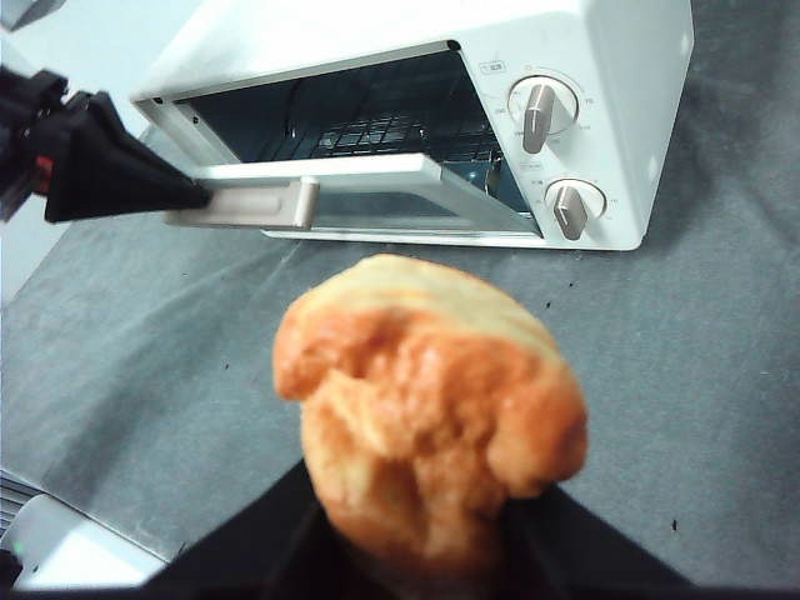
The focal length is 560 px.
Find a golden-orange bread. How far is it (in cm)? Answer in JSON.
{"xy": [440, 394], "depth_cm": 7.6}
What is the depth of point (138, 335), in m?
0.617
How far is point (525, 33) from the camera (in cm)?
26.0
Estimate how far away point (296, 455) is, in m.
0.434
